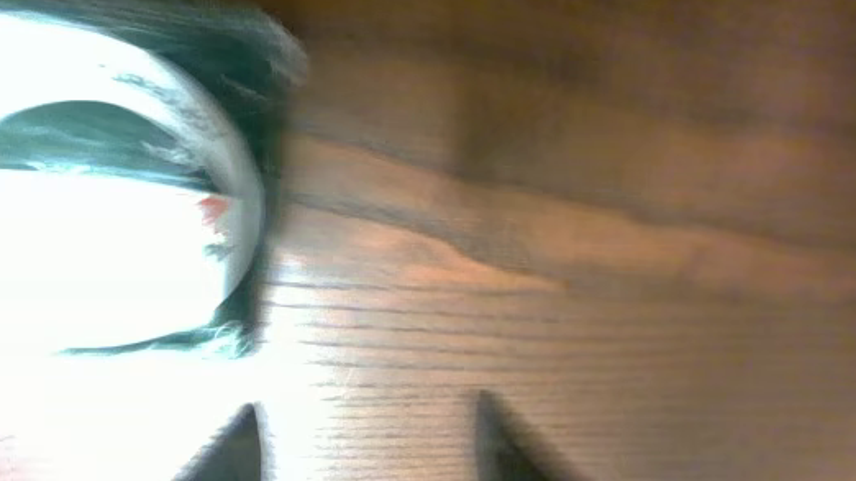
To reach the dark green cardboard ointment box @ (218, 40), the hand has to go left.
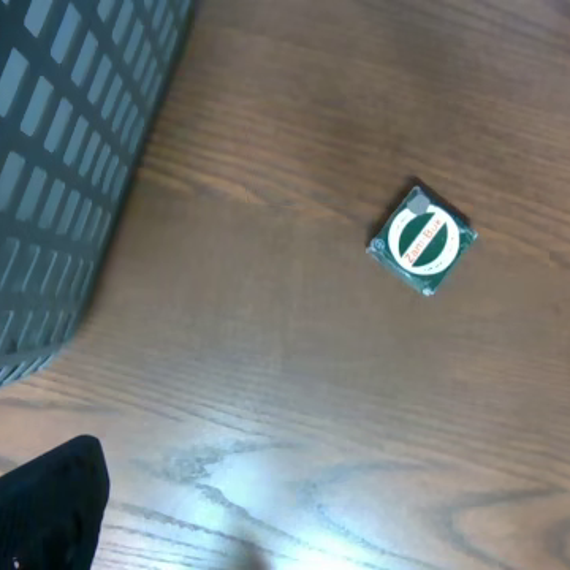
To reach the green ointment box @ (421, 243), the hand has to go right.
